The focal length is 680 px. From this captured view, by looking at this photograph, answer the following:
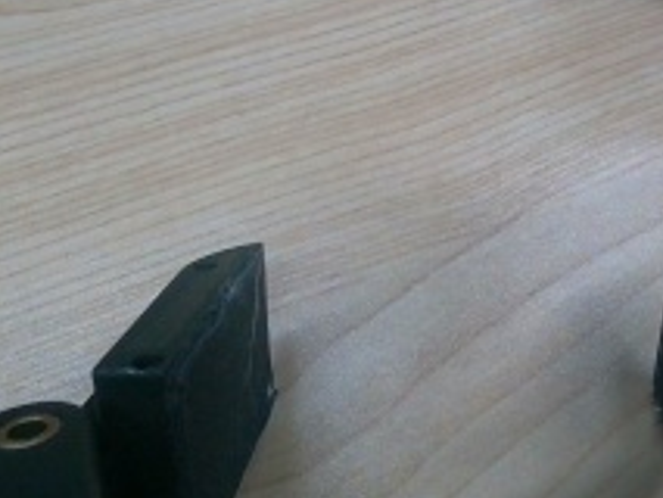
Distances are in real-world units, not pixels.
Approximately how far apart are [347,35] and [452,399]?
82 mm

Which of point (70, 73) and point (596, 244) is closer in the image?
point (596, 244)

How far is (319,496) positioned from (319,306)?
3.1 centimetres

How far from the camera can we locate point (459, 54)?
14.1 cm

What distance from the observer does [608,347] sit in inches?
4.14

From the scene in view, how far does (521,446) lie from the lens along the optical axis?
99 mm

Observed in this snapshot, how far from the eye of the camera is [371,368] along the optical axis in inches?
4.23

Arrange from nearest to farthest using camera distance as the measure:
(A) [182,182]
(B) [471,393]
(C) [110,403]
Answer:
(C) [110,403] → (B) [471,393] → (A) [182,182]

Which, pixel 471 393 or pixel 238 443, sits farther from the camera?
pixel 471 393

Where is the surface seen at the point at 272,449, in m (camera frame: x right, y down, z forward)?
(-0.009, 0.030, 0.102)

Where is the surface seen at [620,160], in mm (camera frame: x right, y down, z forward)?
(55, -17, 124)

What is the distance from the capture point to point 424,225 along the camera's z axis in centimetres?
12.0

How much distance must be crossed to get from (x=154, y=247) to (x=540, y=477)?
75 millimetres

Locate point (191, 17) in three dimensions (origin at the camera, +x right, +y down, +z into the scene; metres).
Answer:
(-0.030, -0.050, 0.152)

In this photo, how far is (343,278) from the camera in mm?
116

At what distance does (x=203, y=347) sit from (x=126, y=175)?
0.07 m

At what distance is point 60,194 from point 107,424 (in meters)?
0.07

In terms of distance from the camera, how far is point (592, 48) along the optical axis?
139 mm

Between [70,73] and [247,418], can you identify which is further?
[70,73]

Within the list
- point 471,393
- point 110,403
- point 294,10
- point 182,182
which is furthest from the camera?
point 294,10

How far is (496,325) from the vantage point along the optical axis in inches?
4.29

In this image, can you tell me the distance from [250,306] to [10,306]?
5.4 cm

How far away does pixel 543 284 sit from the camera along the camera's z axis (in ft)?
0.37
